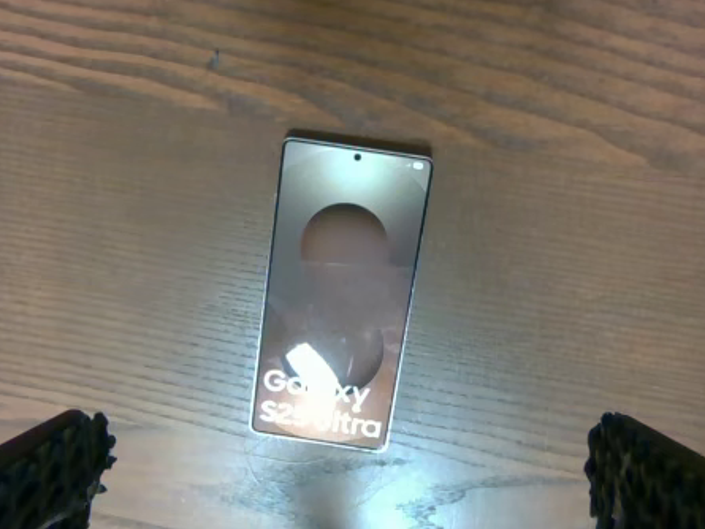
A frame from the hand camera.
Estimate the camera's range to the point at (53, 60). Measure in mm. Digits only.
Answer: 257
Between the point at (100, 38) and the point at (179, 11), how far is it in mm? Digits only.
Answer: 43
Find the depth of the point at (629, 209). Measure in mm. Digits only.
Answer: 268
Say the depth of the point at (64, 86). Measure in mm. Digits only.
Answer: 260
